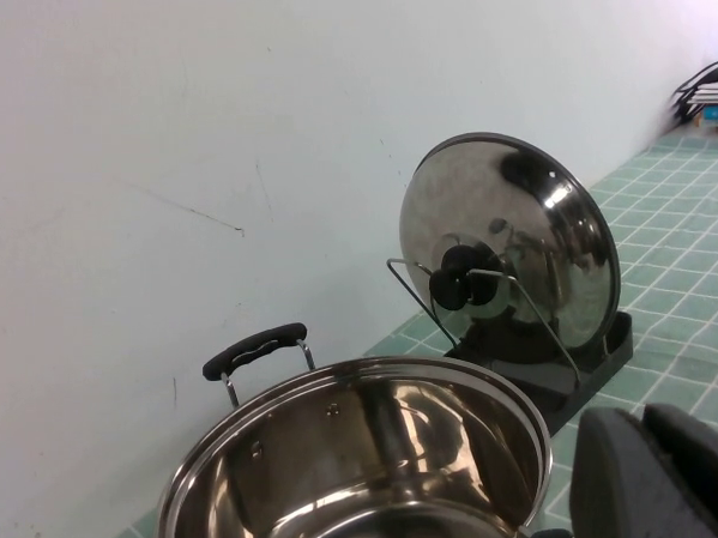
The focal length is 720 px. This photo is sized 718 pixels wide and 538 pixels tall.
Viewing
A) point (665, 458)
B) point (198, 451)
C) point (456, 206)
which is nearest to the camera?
point (665, 458)

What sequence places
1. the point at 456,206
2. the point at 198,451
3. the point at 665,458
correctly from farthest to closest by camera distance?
the point at 456,206 > the point at 198,451 > the point at 665,458

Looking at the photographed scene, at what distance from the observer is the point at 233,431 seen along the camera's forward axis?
0.502 m

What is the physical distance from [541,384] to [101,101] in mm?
453

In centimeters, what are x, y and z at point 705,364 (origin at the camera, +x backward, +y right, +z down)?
(-64.6, 30.4, 8.5)

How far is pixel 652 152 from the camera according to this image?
1150 millimetres

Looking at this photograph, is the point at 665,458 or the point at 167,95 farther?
the point at 167,95

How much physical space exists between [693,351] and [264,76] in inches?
18.02

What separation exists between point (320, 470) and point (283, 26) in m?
0.379

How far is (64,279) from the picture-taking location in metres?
0.556

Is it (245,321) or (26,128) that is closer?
(26,128)

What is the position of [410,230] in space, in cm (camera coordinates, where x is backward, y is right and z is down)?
(-68.0, 4.8, -3.6)

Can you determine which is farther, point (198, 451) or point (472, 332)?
point (472, 332)

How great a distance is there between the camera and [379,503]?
561 mm

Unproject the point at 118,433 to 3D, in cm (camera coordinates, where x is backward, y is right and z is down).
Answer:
(-61.6, -20.6, 14.0)

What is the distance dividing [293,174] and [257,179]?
4.1cm

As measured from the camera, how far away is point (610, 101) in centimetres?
104.2

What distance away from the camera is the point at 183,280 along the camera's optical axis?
62.6 cm

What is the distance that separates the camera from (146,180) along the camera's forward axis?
58.2 centimetres

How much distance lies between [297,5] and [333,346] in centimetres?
34.1

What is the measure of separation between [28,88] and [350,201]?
0.327 m

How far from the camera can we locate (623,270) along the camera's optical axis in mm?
837

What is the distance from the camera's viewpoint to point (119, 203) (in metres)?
0.570
